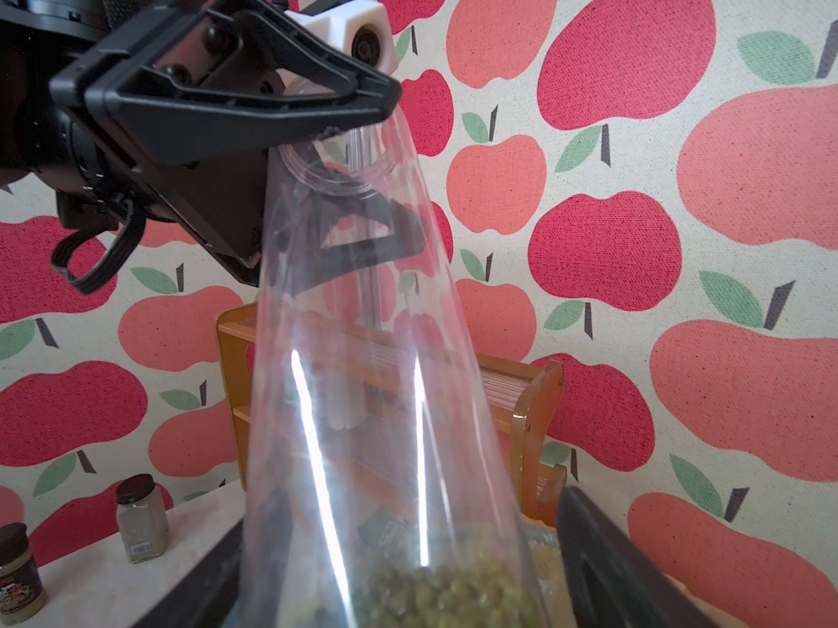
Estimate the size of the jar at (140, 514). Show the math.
True size ~ 11.4 cm
Endpoints: (131, 477), (152, 558)
Size in the image = sqrt((152 - 131)**2 + (558 - 477)**2) = 84 px
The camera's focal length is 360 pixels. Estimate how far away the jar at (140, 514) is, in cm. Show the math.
Depth = focal length * true size / size in the image = 360 * 11.4 / 84 = 48.9 cm
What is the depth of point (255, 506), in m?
0.08
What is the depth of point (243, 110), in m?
0.10
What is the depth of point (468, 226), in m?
0.60
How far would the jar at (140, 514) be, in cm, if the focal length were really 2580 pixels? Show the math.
Depth = focal length * true size / size in the image = 2580 * 11.4 / 84 = 350.1 cm
